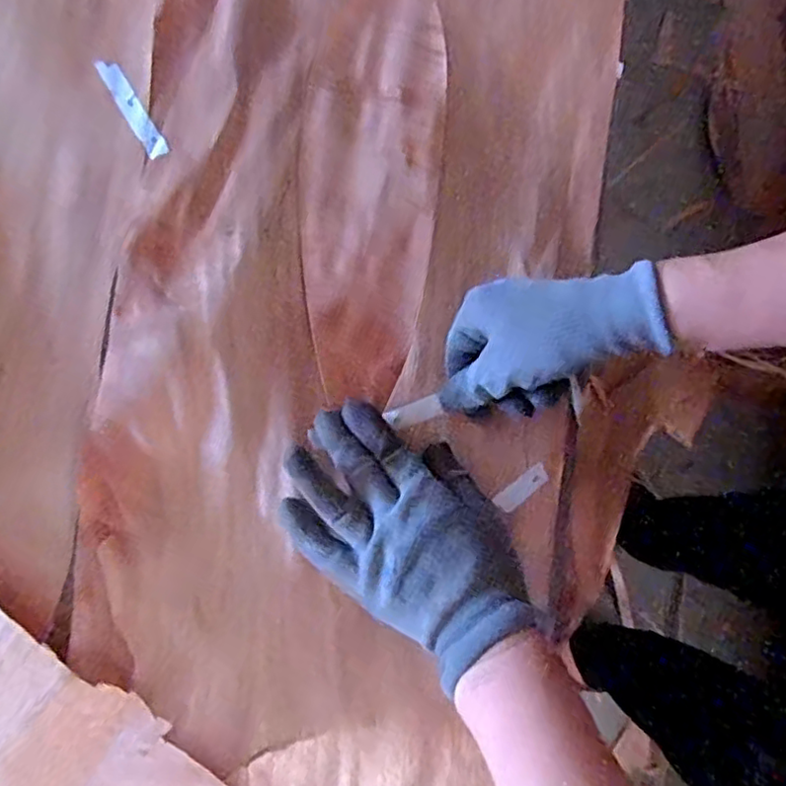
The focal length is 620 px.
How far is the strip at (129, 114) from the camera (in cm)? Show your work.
Endpoints: (101, 60), (161, 156)
Real span ≈ 7.4 cm
Apparent span = sqrt((161 - 101)^2 + (156 - 60)^2) = 113 px
Depth = focal length * real span / apparent span = 620 * 7.4 / 113 = 40.6 cm
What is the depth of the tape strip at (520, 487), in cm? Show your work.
Endpoints: (497, 507), (545, 470)
Real span ≈ 4.0 cm
Apparent span = sqrt((545 - 497)^2 + (507 - 470)^2) = 61 px
Depth = focal length * real span / apparent span = 620 * 4.0 / 61 = 40.7 cm
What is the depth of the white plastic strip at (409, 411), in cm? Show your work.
Endpoints: (387, 423), (440, 402)
Real span ≈ 3.6 cm
Apparent span = sqrt((440 - 387)^2 + (423 - 402)^2) = 57 px
Depth = focal length * real span / apparent span = 620 * 3.6 / 57 = 39.2 cm
